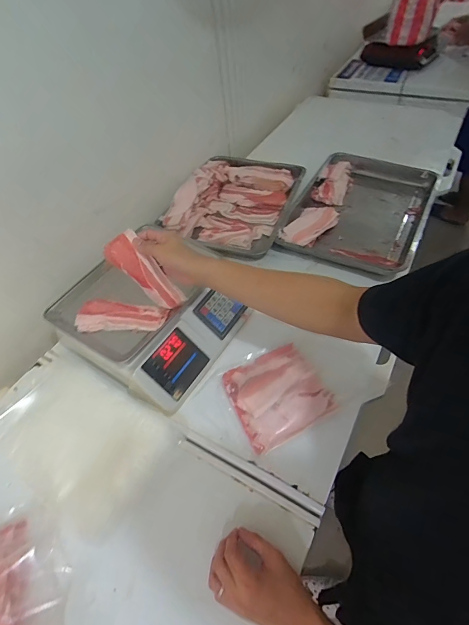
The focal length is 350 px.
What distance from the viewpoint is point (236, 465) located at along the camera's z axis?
1.976 ft

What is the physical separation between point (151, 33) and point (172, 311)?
93.5 centimetres

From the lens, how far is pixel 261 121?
1.403 metres

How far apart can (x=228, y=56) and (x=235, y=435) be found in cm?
113.0

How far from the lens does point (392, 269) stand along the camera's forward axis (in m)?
0.796

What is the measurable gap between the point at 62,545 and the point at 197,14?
1258 mm

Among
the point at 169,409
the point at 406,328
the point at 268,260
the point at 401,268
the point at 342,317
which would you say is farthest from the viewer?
the point at 268,260

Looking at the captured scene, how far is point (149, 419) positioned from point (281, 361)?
28.1 cm

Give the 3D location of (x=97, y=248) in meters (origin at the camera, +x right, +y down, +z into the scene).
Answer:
(-0.406, -0.188, 1.032)

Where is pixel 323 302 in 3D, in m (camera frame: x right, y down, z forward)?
(0.137, -0.015, 0.537)

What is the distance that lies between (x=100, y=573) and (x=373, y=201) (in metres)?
1.053

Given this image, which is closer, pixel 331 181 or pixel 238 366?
pixel 238 366

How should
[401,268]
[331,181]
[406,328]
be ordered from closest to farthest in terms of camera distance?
[406,328] → [401,268] → [331,181]

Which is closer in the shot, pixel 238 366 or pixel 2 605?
pixel 2 605

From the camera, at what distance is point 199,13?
953 mm

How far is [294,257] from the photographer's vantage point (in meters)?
0.901

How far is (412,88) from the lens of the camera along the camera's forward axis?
1.397m

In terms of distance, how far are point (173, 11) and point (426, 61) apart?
103.8 cm

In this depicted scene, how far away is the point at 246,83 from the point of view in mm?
1217

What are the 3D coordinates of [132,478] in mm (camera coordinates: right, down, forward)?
(-174, 283, 596)

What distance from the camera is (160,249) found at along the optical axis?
0.612 meters

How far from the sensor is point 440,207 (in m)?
2.125

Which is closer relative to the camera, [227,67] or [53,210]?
[53,210]
